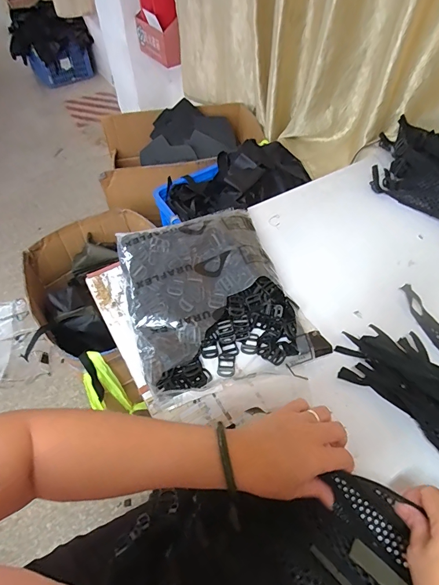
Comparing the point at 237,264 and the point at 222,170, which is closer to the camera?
the point at 237,264

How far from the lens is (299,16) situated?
1.013 m

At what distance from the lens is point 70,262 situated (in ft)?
3.901

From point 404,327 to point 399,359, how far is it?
8.1 centimetres

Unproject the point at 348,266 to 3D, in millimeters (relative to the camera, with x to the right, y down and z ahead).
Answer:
(242, -48, 671)

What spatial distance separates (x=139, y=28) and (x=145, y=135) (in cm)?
63.9

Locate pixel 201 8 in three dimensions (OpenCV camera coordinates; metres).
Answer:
(-0.069, -1.068, 1.342)

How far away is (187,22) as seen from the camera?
1401mm

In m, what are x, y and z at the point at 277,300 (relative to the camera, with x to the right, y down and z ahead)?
(0.096, 0.013, 0.589)

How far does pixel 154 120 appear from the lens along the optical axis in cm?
142.3

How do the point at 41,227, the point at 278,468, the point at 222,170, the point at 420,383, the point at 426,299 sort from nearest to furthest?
the point at 278,468 < the point at 420,383 < the point at 426,299 < the point at 222,170 < the point at 41,227

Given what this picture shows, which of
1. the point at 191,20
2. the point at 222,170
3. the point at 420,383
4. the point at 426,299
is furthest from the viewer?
the point at 191,20

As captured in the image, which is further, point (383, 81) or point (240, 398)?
point (383, 81)

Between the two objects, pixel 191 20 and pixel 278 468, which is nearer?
pixel 278 468

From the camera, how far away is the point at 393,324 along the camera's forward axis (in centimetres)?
58.2

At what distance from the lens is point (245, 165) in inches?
42.56

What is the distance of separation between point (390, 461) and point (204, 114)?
4.478 feet

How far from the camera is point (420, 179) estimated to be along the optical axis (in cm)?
74.6

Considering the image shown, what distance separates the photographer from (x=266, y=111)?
4.071 feet

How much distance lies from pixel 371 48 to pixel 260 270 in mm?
737

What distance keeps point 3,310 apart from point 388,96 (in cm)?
146.0

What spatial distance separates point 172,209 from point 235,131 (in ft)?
1.939

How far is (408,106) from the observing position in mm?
887
